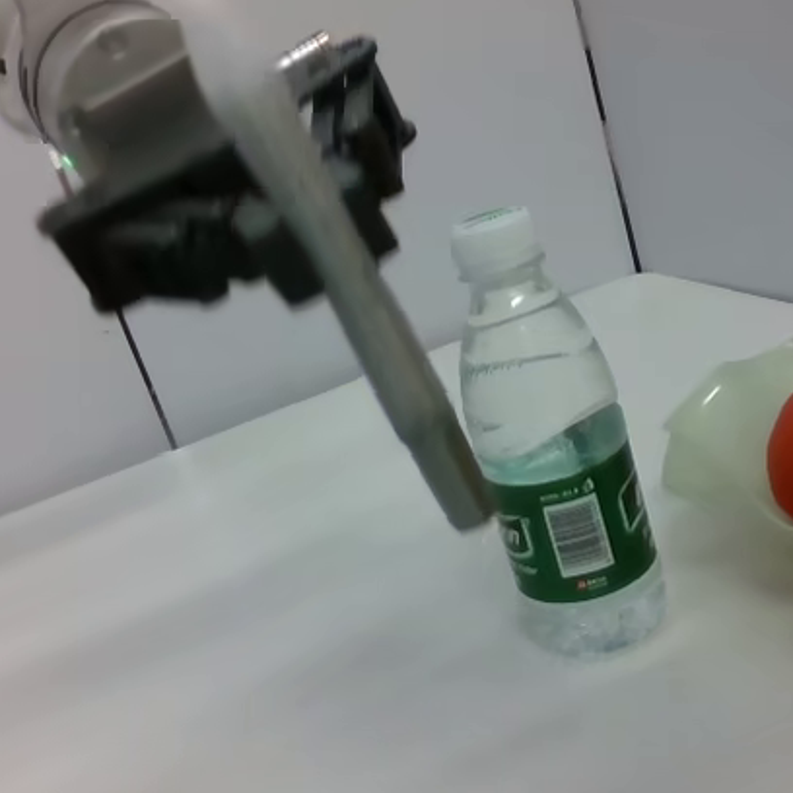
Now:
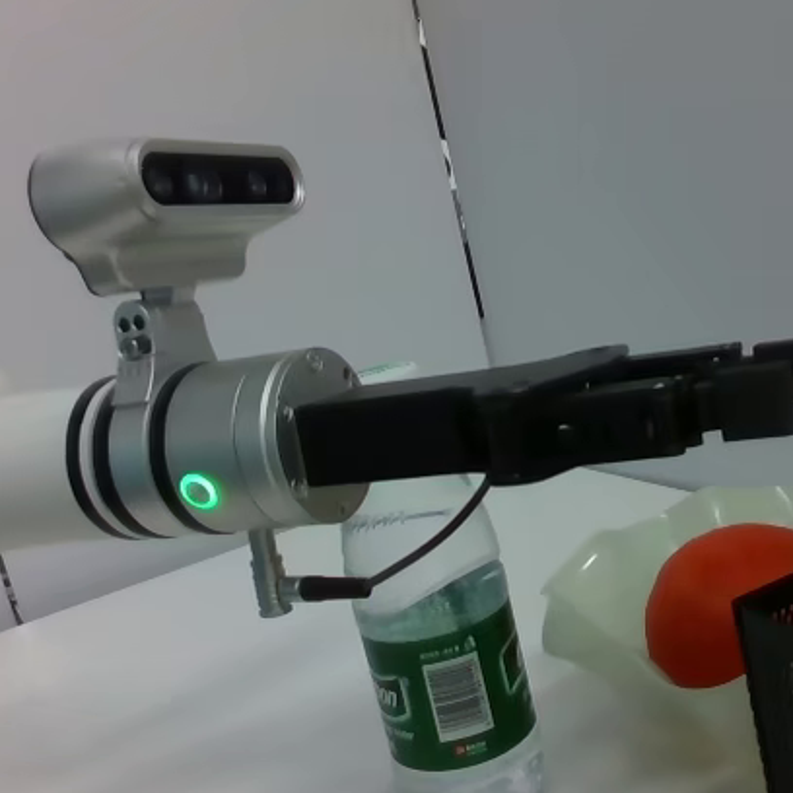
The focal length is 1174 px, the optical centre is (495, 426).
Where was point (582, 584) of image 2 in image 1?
[703, 419]
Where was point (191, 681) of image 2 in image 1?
[331, 506]
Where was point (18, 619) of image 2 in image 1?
[172, 442]
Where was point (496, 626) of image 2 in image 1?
[615, 468]
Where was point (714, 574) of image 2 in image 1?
out of view
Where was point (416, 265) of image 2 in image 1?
[538, 78]
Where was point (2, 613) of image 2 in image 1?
[158, 435]
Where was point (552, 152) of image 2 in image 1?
out of view
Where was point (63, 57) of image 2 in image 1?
out of view
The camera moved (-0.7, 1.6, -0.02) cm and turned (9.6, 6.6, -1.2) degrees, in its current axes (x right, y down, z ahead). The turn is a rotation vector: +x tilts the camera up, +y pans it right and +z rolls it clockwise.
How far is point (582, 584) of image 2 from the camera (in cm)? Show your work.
Match in image 1: (703, 419)
Lens distortion: small
Corrected for the turn = (703, 419) rotated by (-9.6, -6.6, 1.2) degrees = (565, 619)
Parallax in y = 619 − 584 = 35 px
Pixels from centre = 619 − 426 = 193 px
Depth = (focal length × move down − pixels from centre × move ahead) / parallax = (1174 × 1.6 − 193 × (-0.02)) / 35 = (1878.4 − (-3.86)) / 35 = 1882.26 / 35 = 53.8 cm
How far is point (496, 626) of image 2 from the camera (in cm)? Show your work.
Match in image 1: (615, 468)
Lens distortion: small
Corrected for the turn = (615, 468) rotated by (-9.6, -6.6, 1.2) degrees = (477, 669)
Parallax in y = 669 − 626 = 43 px
Pixels from centre = 669 − 426 = 243 px
Depth = (focal length × move down − pixels from centre × move ahead) / parallax = (1174 × 1.6 − 243 × (-0.02)) / 43 = (1878.4 − (-4.86)) / 43 = 1883.26 / 43 = 43.8 cm
